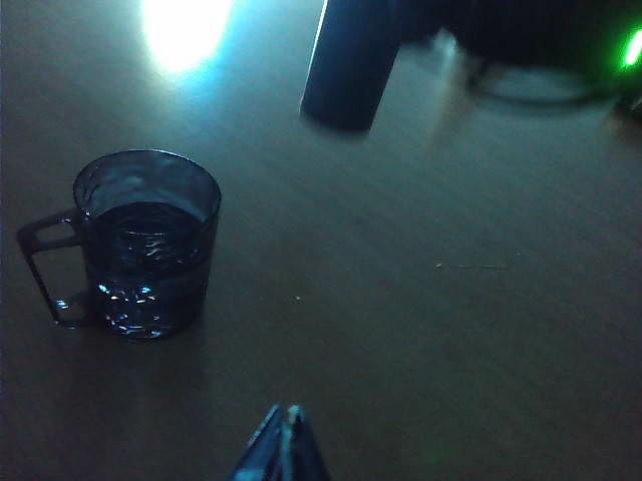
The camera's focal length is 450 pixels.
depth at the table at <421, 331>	36 centimeters
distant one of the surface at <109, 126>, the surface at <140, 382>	The surface at <109, 126>
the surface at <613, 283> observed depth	48 centimeters
